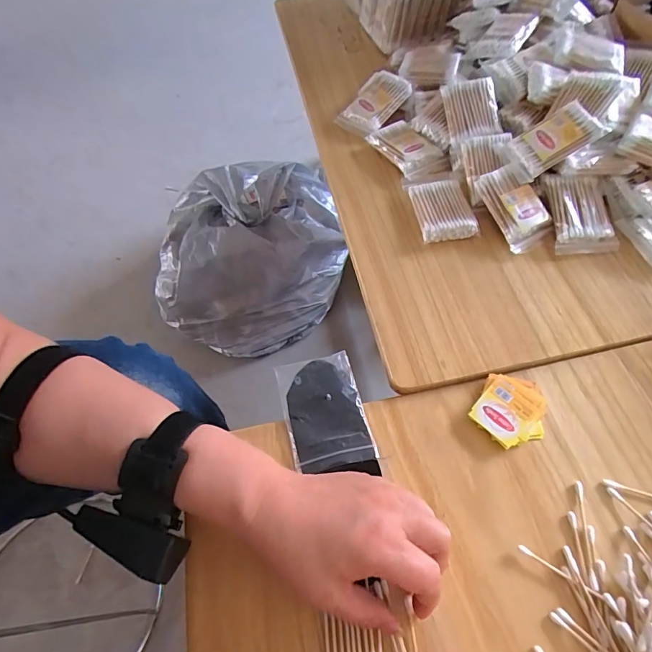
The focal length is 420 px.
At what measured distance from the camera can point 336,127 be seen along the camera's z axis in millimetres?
562

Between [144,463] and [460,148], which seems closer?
[144,463]

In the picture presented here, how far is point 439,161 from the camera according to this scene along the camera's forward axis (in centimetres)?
49.7

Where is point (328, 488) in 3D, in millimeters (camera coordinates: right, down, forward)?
(2, 108, 269)

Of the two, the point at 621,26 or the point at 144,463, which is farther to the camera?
the point at 621,26

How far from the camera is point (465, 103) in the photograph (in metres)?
0.487

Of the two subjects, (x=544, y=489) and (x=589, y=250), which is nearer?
(x=544, y=489)

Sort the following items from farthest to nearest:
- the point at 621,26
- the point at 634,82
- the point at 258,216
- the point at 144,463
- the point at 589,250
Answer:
the point at 258,216 → the point at 621,26 → the point at 634,82 → the point at 589,250 → the point at 144,463

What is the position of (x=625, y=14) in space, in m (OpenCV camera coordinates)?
(0.365, -0.378, 0.515)

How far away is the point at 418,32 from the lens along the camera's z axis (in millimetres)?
647

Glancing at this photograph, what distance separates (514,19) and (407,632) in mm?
697

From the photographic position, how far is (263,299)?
35.26 inches

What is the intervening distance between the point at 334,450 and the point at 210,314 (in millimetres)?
674

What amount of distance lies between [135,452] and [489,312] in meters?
0.313

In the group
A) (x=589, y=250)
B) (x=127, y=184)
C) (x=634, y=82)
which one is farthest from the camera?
(x=127, y=184)

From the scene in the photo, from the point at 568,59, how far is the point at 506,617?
57.1 cm

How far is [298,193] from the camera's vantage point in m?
1.007

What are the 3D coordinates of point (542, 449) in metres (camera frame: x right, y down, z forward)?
(0.173, 0.099, 0.319)

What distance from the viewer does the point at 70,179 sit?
1443 mm

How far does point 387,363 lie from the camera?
1.212 feet

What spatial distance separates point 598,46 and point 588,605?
57.7 cm

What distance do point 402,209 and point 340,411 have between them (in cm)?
24.0

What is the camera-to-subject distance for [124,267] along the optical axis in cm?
122.3
